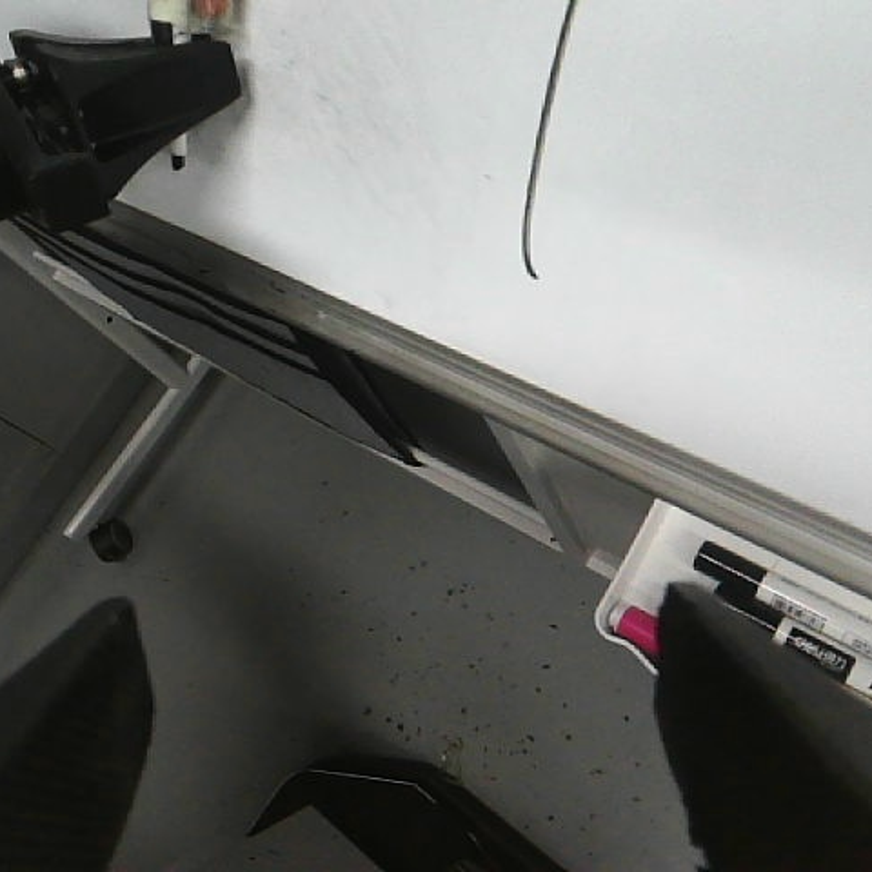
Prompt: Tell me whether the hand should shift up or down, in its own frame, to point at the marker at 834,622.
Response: down

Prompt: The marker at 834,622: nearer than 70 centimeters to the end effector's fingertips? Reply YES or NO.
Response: YES

